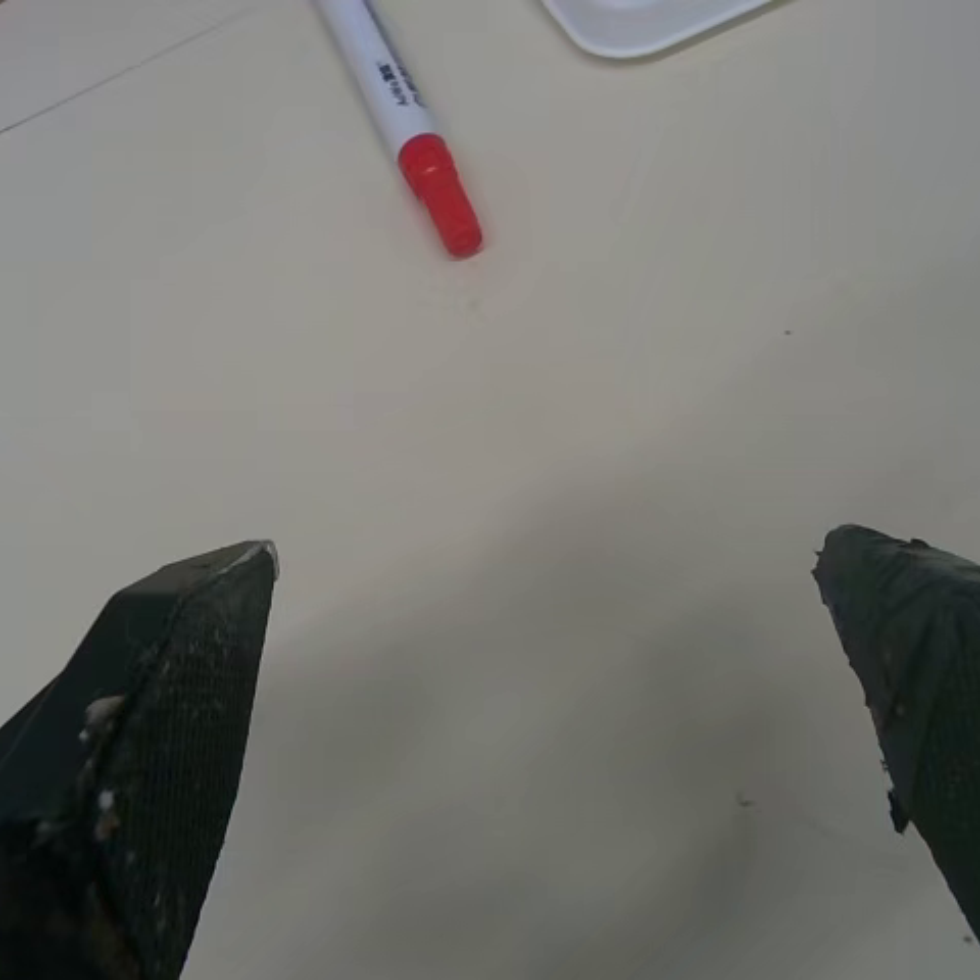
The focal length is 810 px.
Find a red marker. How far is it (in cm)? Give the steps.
Pixel: (405, 121)
Endpoints: (381, 133), (427, 110)
Size in the image = sqrt((427 - 381)^2 + (133 - 110)^2) = 51 px
Actual size: about 1.5 cm
Distance = focal length * actual size / size in the image = 810 * 1.5 / 51 = 23.8 cm
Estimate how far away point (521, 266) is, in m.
0.208
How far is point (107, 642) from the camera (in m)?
0.070
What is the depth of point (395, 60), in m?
0.240
